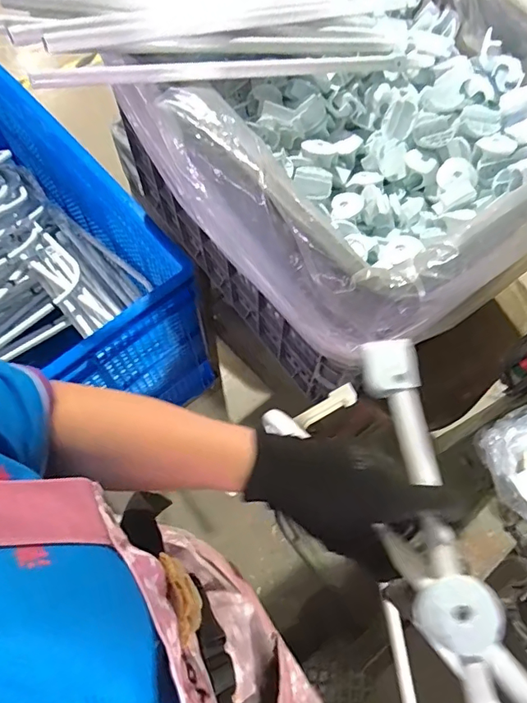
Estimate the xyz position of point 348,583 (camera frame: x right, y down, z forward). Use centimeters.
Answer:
(22.1, 60.1, 123.7)

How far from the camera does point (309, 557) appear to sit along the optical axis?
131.4cm

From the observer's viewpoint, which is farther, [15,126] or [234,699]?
[15,126]

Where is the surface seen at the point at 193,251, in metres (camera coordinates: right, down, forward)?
(-0.133, -0.188, 0.935)

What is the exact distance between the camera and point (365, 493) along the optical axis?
1.075 ft

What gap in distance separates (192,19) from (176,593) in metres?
0.602

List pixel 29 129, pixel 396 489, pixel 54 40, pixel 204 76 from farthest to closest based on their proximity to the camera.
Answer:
1. pixel 29 129
2. pixel 204 76
3. pixel 54 40
4. pixel 396 489

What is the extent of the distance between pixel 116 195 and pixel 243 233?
22.76 inches

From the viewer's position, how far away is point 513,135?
0.596 meters

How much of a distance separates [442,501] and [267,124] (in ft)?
1.623

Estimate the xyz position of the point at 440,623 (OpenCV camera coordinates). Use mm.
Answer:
(116, 179, 311)

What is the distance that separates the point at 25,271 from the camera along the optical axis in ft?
4.217

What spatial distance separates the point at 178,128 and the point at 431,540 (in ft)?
1.523

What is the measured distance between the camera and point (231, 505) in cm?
138.4

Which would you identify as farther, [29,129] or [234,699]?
[29,129]

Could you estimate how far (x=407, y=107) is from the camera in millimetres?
618

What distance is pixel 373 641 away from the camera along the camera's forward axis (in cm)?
113.4

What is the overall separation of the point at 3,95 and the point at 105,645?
1437 mm

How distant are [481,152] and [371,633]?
3.501 feet

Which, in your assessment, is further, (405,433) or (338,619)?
(338,619)

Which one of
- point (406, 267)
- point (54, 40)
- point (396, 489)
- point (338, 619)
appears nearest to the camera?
point (396, 489)

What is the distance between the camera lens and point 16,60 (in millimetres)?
1988

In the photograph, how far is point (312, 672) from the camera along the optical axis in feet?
3.688
